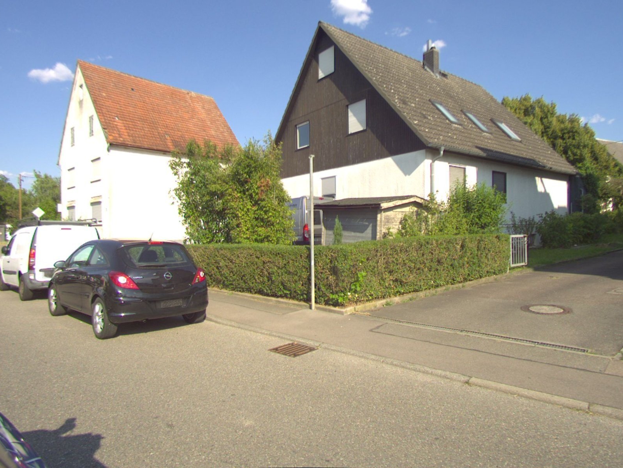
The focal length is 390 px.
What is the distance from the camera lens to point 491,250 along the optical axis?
9.89 meters

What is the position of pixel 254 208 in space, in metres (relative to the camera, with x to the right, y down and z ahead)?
(-1.44, -0.63, 9.86)

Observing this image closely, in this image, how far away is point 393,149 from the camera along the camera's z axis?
46.7 feet

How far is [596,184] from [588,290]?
18514mm

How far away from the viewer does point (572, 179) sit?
20.7 meters

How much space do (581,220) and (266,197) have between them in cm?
1773

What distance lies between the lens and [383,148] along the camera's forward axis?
1461cm

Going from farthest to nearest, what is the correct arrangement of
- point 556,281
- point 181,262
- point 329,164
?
point 329,164 > point 556,281 > point 181,262

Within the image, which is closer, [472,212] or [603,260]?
[472,212]

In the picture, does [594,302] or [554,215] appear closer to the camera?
[594,302]

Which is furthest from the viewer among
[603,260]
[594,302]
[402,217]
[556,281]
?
[603,260]

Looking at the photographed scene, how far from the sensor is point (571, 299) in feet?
23.2

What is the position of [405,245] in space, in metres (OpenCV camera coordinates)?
(1.88, 0.22, 7.84)

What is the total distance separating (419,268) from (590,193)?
18.2 meters

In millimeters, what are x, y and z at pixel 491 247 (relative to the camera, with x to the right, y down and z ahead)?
(4527, 321, 9811)

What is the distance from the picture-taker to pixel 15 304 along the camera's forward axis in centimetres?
844

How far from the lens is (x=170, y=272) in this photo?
19.8 ft

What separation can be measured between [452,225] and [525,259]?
3.93 metres

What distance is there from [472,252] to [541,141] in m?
16.0

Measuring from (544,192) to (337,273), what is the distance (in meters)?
15.9

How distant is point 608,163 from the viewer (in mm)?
31166

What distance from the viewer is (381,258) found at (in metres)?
7.41
